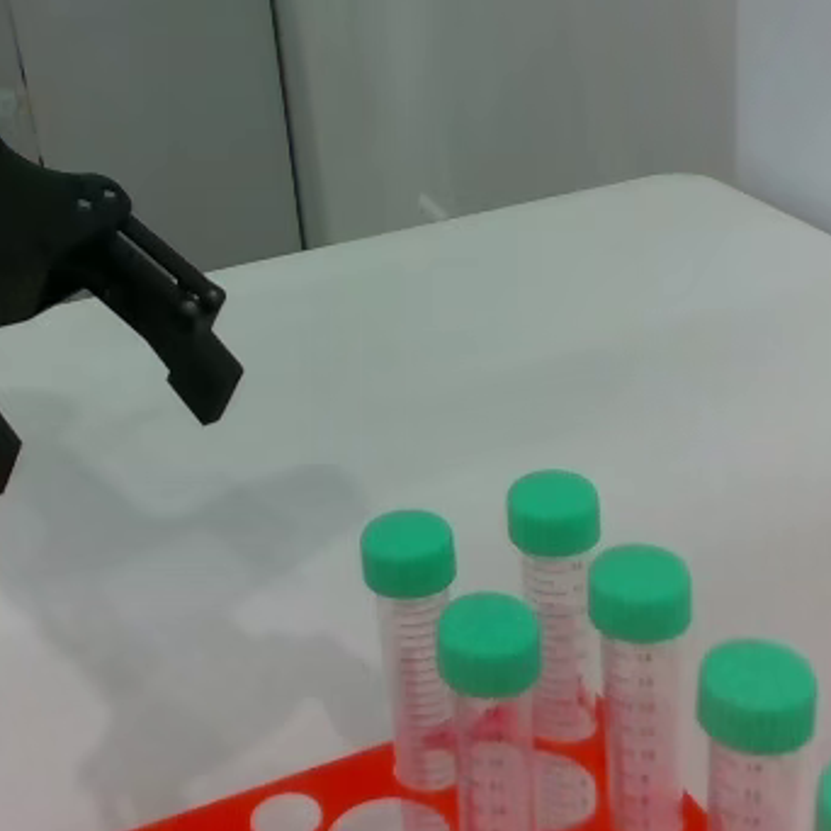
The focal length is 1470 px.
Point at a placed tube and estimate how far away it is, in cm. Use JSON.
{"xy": [756, 708], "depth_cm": 24.4}
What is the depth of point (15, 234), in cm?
38.5
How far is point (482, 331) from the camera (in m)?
0.730
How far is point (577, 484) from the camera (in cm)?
31.0
